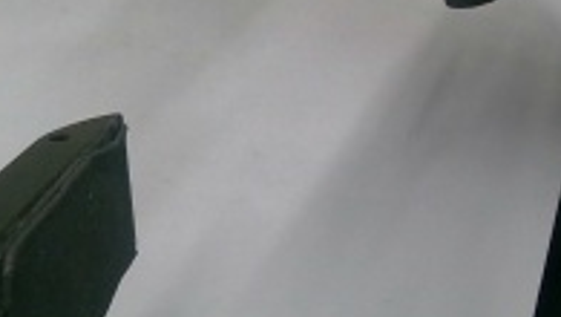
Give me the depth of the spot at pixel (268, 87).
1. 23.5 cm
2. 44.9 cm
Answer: 1.
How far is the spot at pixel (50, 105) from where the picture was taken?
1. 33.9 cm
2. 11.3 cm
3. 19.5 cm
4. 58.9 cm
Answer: 3.
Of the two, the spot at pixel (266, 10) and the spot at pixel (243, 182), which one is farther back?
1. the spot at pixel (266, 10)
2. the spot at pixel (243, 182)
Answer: 1.
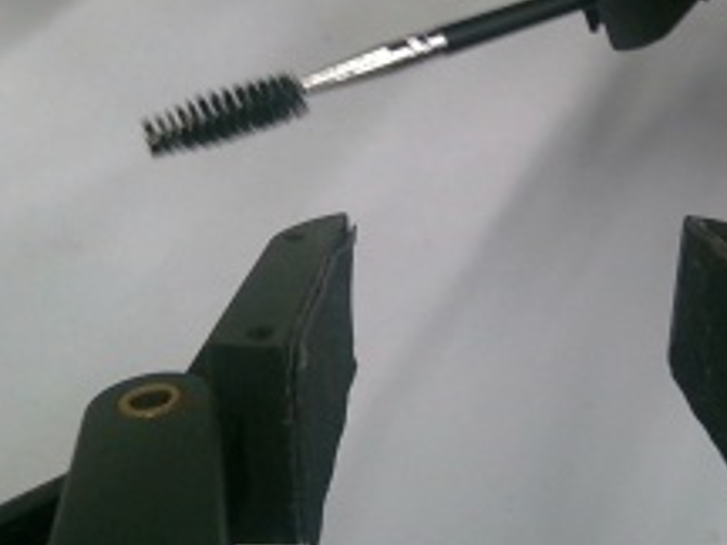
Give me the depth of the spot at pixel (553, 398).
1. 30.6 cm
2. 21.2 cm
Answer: 2.
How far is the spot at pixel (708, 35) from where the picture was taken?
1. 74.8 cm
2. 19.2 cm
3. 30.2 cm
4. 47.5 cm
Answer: 3.
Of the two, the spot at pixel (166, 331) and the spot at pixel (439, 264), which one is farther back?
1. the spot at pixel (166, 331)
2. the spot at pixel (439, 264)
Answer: 2.
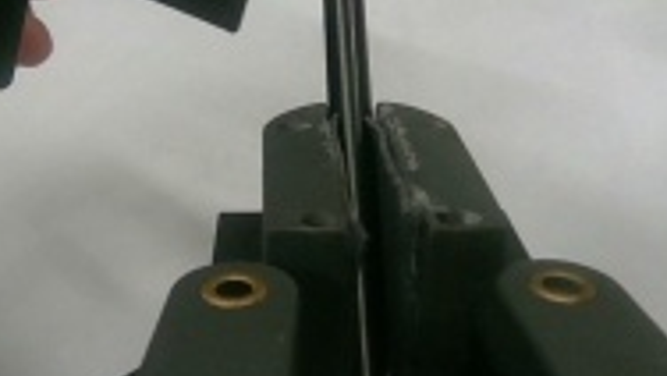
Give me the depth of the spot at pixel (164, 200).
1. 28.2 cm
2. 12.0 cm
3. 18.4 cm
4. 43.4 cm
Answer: 1.
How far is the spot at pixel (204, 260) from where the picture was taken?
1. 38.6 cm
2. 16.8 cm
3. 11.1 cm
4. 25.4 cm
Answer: 4.
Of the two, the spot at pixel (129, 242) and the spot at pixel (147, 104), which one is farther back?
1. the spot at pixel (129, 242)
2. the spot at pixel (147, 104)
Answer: 2.
